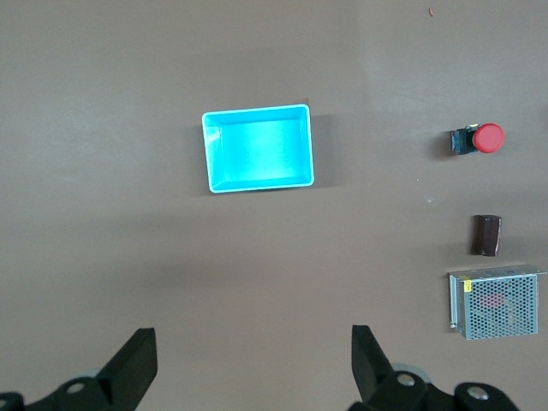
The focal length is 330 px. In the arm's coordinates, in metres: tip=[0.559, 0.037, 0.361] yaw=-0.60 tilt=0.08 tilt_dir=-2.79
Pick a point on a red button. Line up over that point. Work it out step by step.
Red button: pixel (488, 140)
Where the gripper would land: (281, 211)
Offset right in the picture ≈ 0.276 m
Offset up in the picture ≈ 0.101 m
Picture right, in the arm's axes = (cos(yaw), sin(yaw)) = (cos(-0.60), sin(-0.60)) = (0.825, -0.565)
Picture up, in the arm's axes = (-sin(yaw), cos(yaw)) = (0.565, 0.825)
Move = offset right × picture right + offset up × picture up = 0.276 × (0.825, -0.565) + 0.101 × (0.565, 0.825) = (0.285, -0.073) m
Target = tip + move = (0.559, 0.037) + (0.285, -0.073) = (0.844, -0.036) m
Distance to move = √(0.285² + (-0.073)²) = 0.294 m
Lined up before the move (within 0.02 m)? 0.294 ≥ 0.02, so no
